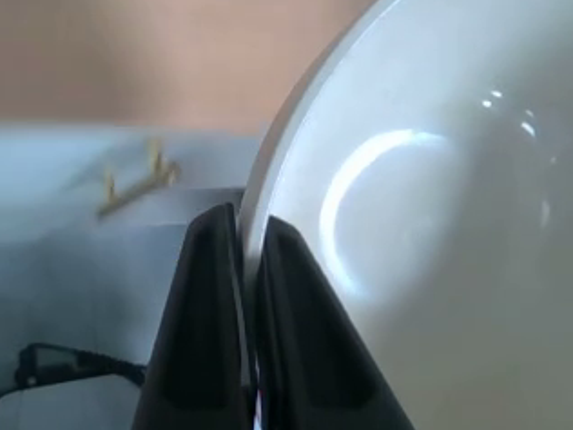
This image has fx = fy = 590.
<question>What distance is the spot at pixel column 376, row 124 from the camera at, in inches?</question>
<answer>6.6 inches</answer>
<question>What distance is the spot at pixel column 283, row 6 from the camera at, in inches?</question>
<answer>14.8 inches</answer>
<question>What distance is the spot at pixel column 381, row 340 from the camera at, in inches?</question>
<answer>7.1 inches</answer>
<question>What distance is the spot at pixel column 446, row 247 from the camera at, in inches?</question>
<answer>7.4 inches</answer>
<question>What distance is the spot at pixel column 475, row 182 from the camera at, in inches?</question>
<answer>7.3 inches</answer>
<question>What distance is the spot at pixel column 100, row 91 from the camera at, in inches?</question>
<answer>11.4 inches</answer>
